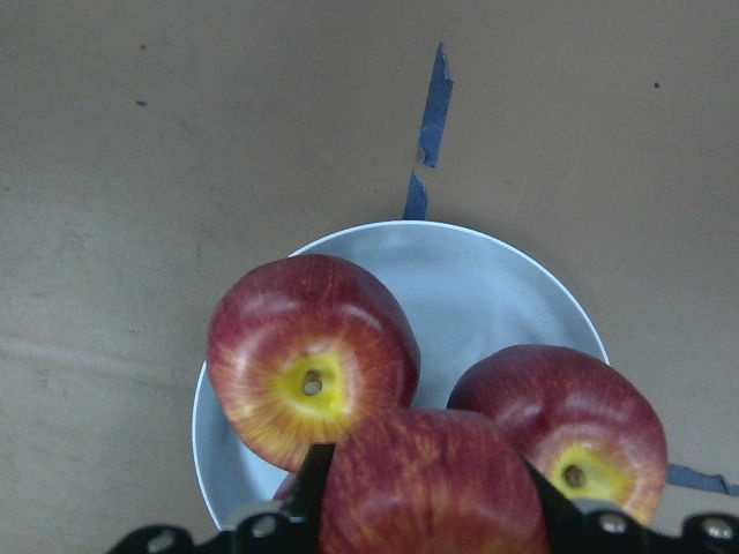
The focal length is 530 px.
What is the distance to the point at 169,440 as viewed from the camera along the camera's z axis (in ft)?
0.803

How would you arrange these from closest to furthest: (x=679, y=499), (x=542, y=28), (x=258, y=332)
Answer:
(x=258, y=332), (x=542, y=28), (x=679, y=499)

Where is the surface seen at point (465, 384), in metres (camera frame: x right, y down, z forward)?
(0.034, 0.043, 0.205)

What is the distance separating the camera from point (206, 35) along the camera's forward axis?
0.752ft

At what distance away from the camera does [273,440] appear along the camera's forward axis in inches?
6.80

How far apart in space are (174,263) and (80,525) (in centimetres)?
13.2

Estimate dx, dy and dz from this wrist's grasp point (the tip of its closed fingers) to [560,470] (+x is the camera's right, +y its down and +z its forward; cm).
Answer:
(5.1, 0.6, 1.9)

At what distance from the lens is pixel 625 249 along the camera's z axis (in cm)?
24.1

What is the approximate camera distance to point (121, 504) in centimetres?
24.7

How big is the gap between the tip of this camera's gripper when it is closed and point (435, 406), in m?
0.084

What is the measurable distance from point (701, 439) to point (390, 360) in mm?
173

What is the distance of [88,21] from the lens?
228 millimetres

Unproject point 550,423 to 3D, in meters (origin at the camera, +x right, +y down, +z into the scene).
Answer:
(0.058, 0.050, 0.177)

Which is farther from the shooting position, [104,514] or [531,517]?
[104,514]

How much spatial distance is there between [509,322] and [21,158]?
227 mm

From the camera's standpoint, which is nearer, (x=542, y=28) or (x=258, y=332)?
(x=258, y=332)

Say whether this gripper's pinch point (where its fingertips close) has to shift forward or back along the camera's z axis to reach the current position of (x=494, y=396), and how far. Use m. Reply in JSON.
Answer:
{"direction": "forward", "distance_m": 0.028}

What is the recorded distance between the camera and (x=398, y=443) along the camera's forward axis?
0.128 metres

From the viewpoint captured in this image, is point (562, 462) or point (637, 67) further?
point (637, 67)

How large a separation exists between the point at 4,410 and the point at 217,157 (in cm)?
15.2

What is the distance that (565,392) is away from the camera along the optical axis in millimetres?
180

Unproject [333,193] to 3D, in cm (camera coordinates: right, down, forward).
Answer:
(-1.9, -3.5, 23.6)

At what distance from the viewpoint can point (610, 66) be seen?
0.233 m

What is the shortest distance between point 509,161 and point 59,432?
23.8 centimetres

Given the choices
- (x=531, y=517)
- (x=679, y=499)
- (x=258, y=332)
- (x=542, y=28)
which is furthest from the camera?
(x=679, y=499)

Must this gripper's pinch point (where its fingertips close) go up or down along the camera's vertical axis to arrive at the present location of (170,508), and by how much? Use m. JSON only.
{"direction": "down", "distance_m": 0.049}

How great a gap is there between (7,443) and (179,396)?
3.26 inches
